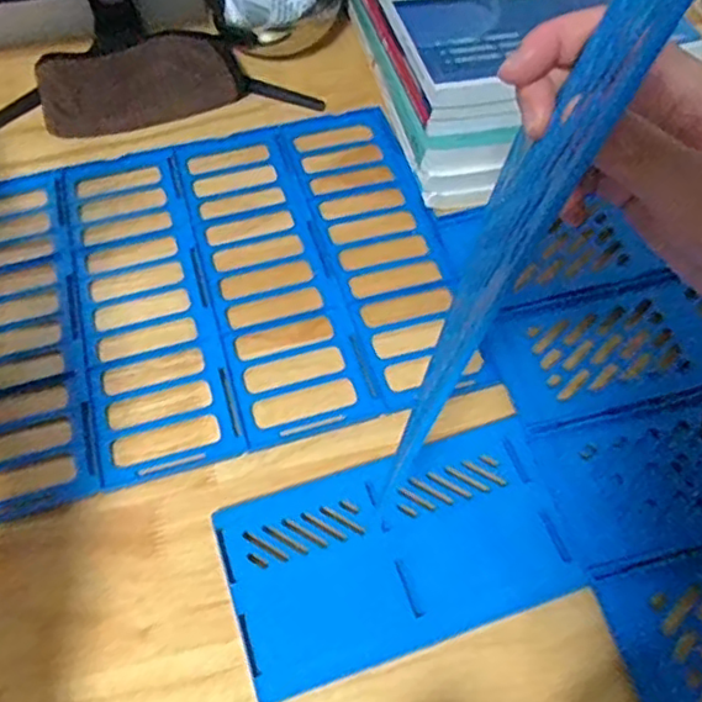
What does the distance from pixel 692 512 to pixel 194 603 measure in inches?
10.16

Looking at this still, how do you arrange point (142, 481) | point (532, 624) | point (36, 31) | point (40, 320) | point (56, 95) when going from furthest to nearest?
point (36, 31)
point (56, 95)
point (40, 320)
point (142, 481)
point (532, 624)

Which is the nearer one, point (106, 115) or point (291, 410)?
point (291, 410)

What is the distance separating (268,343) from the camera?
450 mm

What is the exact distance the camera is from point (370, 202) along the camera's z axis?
19.99 inches

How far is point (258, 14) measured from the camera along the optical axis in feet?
1.699

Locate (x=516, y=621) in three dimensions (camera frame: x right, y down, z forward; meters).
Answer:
(0.080, 0.131, 0.364)

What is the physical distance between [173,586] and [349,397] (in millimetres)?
137

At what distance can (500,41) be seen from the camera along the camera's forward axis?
0.471 m

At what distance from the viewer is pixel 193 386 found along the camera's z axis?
432 mm

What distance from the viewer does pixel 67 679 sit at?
35.6cm

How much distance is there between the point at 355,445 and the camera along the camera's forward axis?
0.412 metres

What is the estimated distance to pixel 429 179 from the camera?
488 mm

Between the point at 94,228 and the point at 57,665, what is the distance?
275 millimetres

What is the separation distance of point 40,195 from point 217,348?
17.8 centimetres

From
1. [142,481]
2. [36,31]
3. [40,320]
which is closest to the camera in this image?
[142,481]

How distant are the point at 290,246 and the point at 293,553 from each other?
0.203 m

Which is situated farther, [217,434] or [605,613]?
[217,434]

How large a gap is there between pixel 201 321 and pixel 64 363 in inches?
3.30

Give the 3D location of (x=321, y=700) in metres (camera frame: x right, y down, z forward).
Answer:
(-0.014, 0.162, 0.349)

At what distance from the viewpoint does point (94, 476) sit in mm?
403

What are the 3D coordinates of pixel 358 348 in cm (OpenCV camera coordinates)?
(0.4, -0.2, 44.2)

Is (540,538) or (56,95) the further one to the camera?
(56,95)
